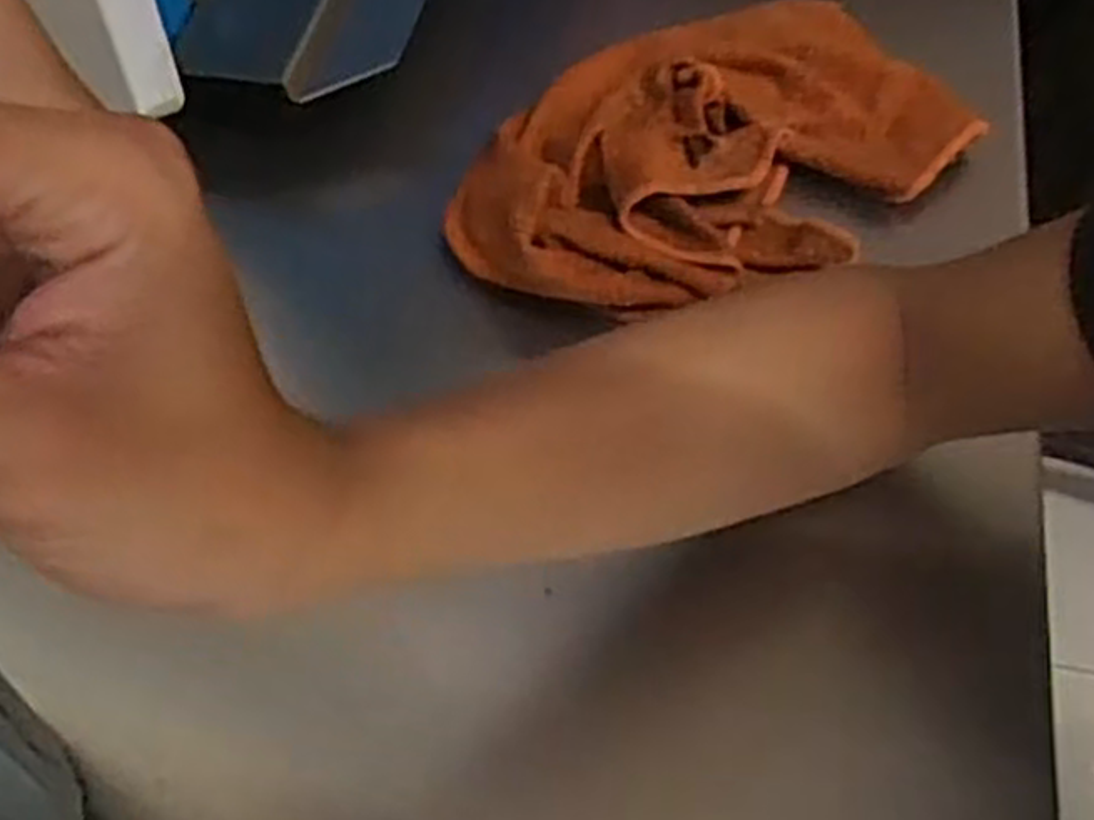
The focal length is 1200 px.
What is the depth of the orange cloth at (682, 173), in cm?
47.6
